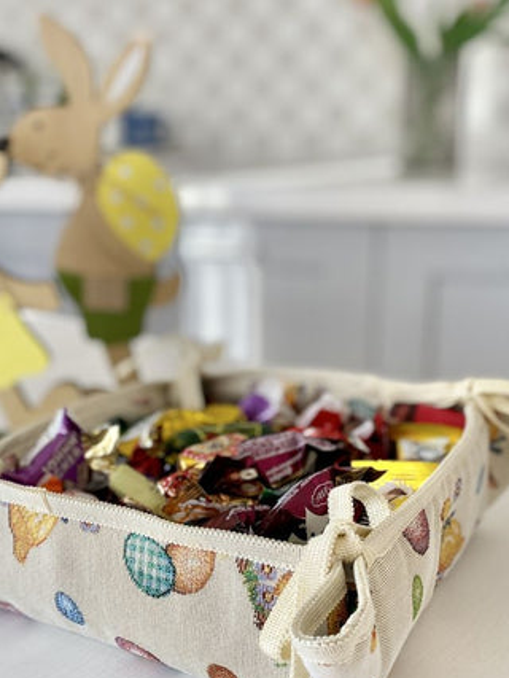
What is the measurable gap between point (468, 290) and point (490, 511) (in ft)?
3.91

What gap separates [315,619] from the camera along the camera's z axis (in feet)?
1.26

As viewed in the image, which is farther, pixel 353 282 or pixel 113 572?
pixel 353 282

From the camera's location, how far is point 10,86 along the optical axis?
2438mm

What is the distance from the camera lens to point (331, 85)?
97.9 inches

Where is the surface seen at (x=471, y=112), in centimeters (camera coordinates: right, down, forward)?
(58, -61, 240)

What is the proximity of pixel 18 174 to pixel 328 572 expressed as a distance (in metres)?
0.59

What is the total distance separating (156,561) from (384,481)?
0.15 m

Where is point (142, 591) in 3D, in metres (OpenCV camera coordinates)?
(-0.06, 0.13, 0.46)

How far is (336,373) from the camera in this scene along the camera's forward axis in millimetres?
723

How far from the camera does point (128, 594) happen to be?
1.54ft

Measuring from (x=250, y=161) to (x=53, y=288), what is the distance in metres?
1.84

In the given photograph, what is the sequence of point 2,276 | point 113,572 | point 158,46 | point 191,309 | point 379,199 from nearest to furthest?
point 113,572 < point 2,276 < point 379,199 < point 191,309 < point 158,46

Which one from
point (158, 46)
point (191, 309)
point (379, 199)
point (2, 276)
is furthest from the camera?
point (158, 46)

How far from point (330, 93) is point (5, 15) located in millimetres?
1056

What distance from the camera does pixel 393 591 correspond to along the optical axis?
0.43 metres

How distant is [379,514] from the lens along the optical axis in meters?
0.44

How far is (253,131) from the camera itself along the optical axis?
8.48 feet

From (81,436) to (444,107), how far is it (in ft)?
5.77

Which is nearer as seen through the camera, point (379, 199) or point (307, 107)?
point (379, 199)

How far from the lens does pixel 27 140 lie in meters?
0.81

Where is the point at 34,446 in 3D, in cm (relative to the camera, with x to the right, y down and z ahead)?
(-15, 7, 60)

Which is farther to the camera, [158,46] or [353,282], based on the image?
[158,46]
